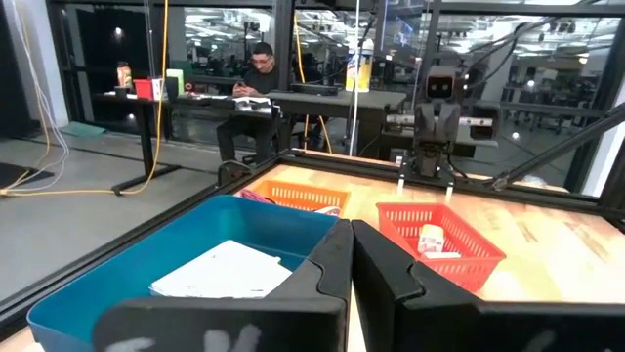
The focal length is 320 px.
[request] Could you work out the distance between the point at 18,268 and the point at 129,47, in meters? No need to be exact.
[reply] I'd say 2.92 m.
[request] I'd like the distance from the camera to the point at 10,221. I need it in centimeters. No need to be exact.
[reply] The depth is 206 cm.
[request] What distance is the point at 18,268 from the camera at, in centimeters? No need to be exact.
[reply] 164 cm, roughly.
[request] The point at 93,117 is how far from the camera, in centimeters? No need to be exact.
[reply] Estimated at 411 cm.
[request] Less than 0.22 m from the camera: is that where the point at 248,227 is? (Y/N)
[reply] N.
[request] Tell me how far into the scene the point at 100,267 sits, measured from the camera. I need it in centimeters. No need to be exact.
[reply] It's 28 cm away.
